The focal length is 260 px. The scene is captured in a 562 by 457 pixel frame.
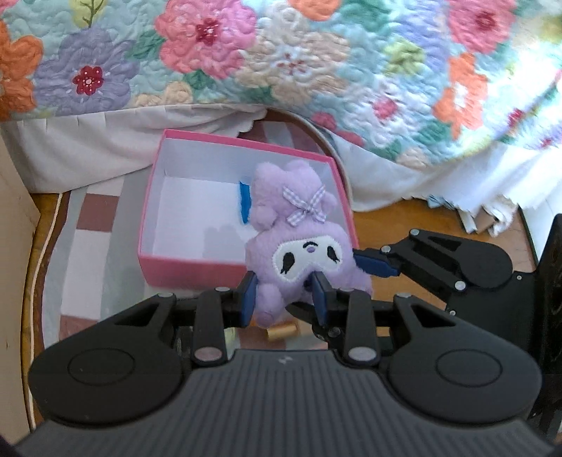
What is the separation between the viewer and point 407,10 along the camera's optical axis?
8.78 inches

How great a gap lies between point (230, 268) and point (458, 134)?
1.440 feet

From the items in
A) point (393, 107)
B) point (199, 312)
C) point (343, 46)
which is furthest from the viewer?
point (393, 107)

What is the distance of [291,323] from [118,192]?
34.5 cm

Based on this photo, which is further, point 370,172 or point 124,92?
point 370,172

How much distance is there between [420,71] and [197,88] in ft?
1.11

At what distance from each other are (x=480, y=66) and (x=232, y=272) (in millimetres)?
542

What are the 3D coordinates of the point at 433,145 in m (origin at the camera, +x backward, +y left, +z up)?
(-0.391, -0.263, 0.125)

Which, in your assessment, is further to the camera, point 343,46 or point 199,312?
point 343,46

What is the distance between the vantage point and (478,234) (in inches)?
30.57

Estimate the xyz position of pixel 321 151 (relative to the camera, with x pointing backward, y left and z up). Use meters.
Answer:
(-0.466, -0.071, 0.119)

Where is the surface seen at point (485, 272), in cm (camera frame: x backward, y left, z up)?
(-13.6, -13.7, -3.8)

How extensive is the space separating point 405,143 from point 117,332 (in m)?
0.46

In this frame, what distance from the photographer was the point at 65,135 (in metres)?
0.28

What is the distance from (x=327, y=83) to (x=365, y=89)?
2.30 inches

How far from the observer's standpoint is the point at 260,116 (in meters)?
0.45

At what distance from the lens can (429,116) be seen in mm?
346

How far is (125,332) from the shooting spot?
0.200 feet

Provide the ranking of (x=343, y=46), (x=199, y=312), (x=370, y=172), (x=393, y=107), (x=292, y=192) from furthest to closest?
(x=370, y=172) > (x=393, y=107) > (x=343, y=46) > (x=292, y=192) > (x=199, y=312)

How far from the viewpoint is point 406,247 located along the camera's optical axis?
200 millimetres

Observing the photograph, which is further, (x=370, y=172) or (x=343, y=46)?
(x=370, y=172)

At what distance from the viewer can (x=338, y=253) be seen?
0.17 m

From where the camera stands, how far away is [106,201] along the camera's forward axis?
35.8 cm
